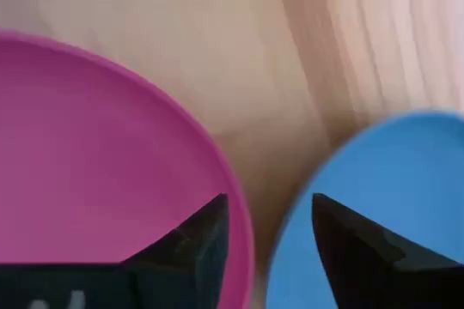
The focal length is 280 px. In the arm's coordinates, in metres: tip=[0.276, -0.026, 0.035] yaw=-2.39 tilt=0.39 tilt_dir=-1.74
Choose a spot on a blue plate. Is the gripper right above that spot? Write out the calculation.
Blue plate: pixel (422, 174)
Where the gripper would land: (240, 179)
Error right in the picture ≈ 0.146 m
Error up in the picture ≈ -0.008 m
Picture right, in the arm's axes = (cos(yaw), sin(yaw)) = (cos(-2.39), sin(-2.39)) = (-0.731, -0.683)
Picture up, in the arm's axes = (-sin(yaw), cos(yaw)) = (0.683, -0.731)
Move = error right · picture right + error up · picture up = 0.146 · (-0.731, -0.683) + (-0.008) · (0.683, -0.731) = (-0.112, -0.094) m
New position = tip + move = (0.276, -0.026) + (-0.112, -0.094) = (0.164, -0.120) m
Length of the move = √((-0.112)² + (-0.094)²) = 0.146 m
Lined up (within 0.02 m)? 0.146 ≥ 0.02, so no
